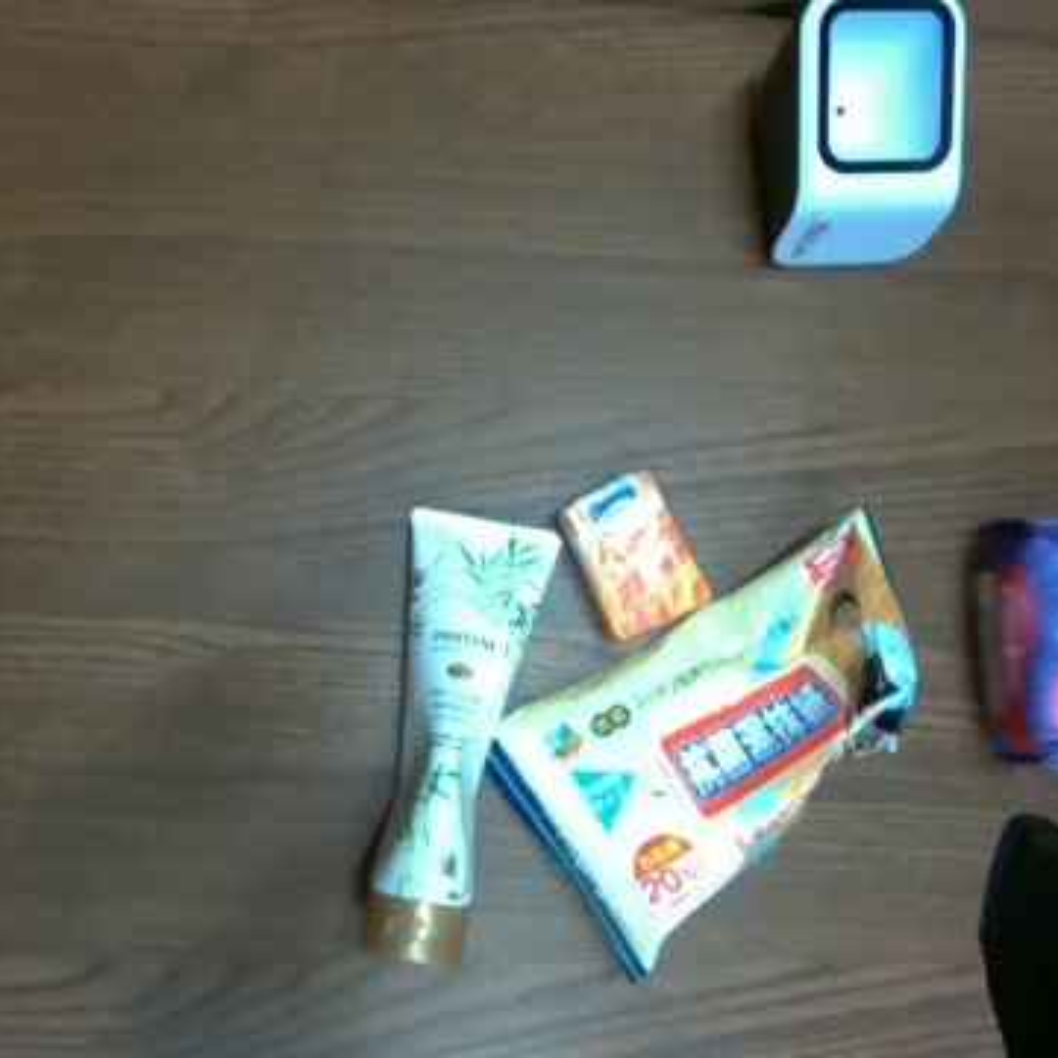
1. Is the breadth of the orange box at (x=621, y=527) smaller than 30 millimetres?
No
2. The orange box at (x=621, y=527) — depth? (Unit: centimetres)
48.3 centimetres
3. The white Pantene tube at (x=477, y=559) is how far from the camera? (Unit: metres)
0.481 metres
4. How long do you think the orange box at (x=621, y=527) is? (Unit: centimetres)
7.4 centimetres
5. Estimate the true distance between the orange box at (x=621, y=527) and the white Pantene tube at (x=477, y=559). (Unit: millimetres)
75 millimetres
